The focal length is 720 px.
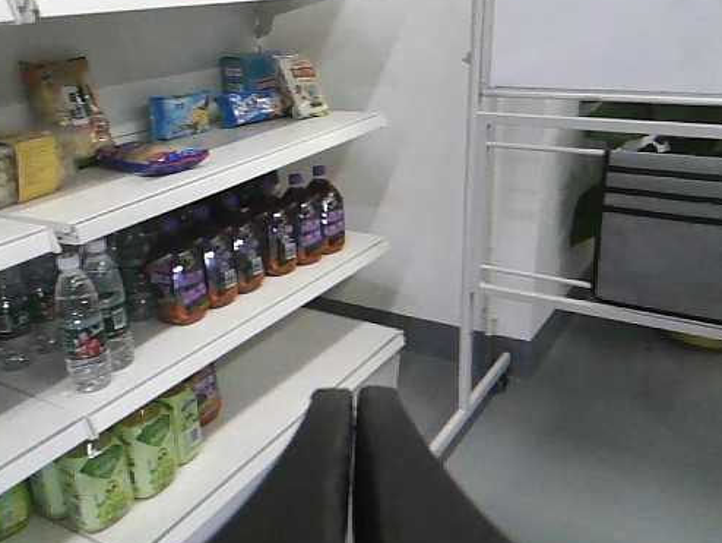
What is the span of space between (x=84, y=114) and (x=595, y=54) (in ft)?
2.987

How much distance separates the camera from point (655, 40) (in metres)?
1.201

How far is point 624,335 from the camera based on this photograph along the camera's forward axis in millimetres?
2177

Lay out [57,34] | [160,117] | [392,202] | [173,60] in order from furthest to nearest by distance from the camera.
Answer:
[392,202] → [173,60] → [160,117] → [57,34]

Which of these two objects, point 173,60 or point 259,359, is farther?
point 259,359

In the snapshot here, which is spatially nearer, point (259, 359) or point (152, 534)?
point (152, 534)

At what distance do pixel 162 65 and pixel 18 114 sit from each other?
36.2 centimetres

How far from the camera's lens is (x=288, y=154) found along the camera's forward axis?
1390mm

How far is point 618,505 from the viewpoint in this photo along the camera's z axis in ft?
4.918

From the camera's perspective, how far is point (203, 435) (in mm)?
1471

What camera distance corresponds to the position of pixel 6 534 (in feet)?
3.976

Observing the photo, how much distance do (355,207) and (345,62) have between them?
39.9 cm

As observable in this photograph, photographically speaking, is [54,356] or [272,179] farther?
[272,179]

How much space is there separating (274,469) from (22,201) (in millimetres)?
1136

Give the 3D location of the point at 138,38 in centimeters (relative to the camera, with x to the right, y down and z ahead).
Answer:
(-45.7, -47.7, 147.9)

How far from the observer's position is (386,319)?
213.3cm

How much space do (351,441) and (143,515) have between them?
1.283m

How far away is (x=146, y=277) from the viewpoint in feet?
4.433

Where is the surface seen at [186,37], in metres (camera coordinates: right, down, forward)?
(-0.385, -0.515, 1.588)

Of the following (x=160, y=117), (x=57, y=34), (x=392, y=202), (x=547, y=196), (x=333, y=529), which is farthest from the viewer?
(x=392, y=202)

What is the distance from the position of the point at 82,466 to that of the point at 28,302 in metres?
0.298

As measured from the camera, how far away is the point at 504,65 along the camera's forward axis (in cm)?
134.7

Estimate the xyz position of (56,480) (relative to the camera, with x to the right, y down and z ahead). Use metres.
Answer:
(-0.501, 0.344, 1.198)
